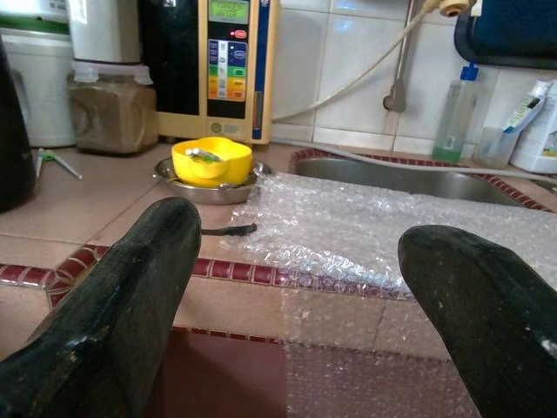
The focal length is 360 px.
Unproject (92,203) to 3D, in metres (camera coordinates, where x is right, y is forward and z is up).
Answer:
(-0.227, 0.424, 0.004)

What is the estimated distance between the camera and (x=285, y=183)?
413mm

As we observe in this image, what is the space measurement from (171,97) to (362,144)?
44.5 cm

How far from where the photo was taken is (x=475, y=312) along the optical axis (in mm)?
71

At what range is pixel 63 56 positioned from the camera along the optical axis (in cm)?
56.0

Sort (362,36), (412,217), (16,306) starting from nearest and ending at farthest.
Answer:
(16,306)
(412,217)
(362,36)

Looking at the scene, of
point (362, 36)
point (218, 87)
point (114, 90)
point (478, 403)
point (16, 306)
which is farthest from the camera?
point (362, 36)

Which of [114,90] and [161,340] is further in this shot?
[114,90]

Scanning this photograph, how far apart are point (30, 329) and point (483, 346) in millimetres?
362

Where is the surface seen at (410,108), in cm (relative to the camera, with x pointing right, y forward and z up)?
(29.9, 79.7, 22.4)

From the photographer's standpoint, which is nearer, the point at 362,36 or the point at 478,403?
the point at 478,403

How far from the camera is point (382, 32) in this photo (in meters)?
0.739

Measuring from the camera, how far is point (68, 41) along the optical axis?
565mm

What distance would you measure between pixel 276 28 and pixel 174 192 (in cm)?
35.2

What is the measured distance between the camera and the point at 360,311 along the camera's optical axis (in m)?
0.321

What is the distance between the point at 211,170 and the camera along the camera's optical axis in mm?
422

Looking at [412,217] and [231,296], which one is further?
[412,217]

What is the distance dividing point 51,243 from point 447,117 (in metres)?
0.751

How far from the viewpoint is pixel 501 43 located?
0.681 m

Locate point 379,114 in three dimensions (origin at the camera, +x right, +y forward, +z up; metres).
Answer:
(0.230, 0.807, 0.213)

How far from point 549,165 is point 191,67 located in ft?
2.532

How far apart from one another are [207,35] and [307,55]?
0.250m

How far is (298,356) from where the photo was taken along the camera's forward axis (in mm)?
350
